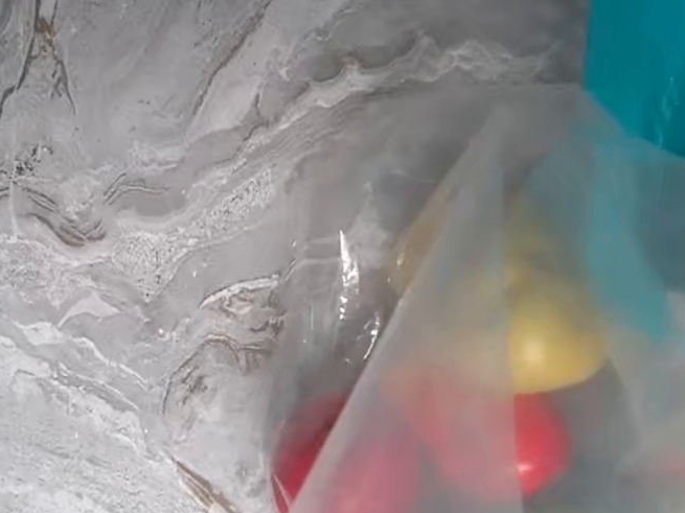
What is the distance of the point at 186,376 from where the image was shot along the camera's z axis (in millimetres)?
340

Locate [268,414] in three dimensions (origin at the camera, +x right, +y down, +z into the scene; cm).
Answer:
(-3.7, 7.1, 32.9)

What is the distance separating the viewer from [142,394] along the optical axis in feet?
1.133

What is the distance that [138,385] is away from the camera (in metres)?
0.346

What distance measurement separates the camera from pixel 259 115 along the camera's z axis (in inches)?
13.59

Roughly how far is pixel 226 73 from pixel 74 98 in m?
0.087

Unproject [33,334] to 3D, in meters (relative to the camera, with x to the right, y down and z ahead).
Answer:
(-0.169, 0.040, 0.364)

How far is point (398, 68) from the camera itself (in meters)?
0.332

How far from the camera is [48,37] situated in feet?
1.244

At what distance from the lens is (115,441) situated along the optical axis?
0.346 metres

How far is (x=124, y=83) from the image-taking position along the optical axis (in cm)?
36.5

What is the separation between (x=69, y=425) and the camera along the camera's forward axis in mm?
353

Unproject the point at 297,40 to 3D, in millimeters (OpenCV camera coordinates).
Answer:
(-24, -93, 345)
